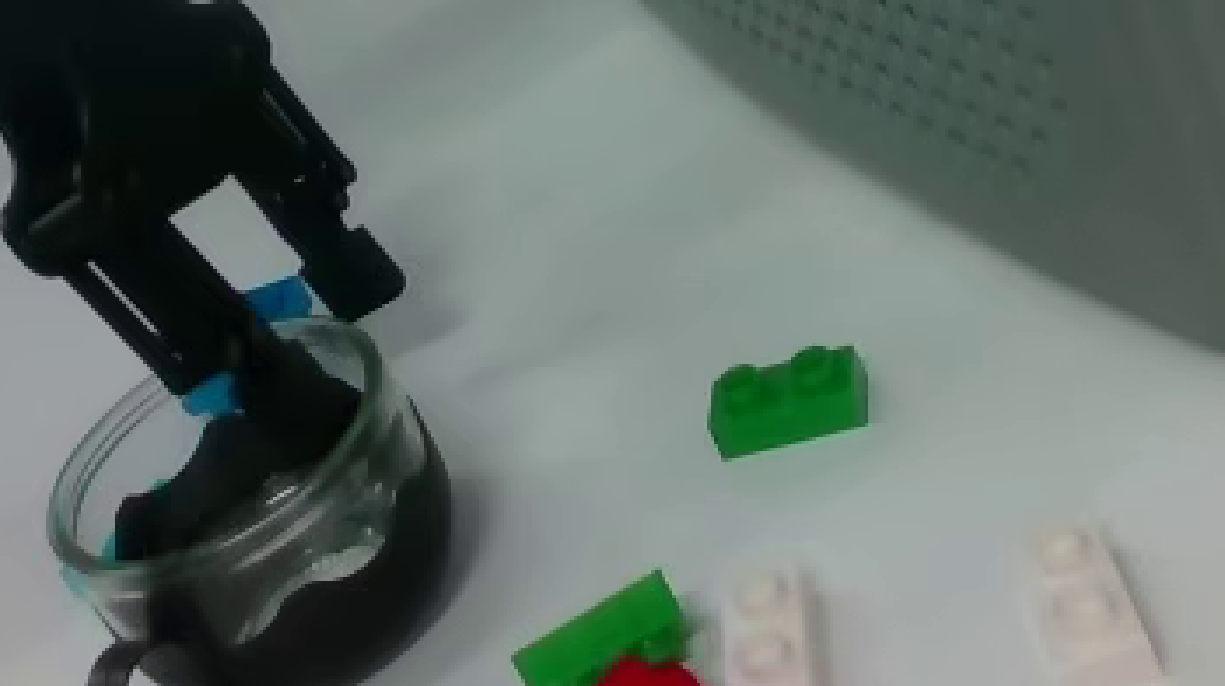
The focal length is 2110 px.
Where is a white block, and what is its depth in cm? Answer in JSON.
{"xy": [1093, 638], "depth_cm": 34.7}
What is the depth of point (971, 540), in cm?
39.0
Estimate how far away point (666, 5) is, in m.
0.576
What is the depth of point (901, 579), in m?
0.390
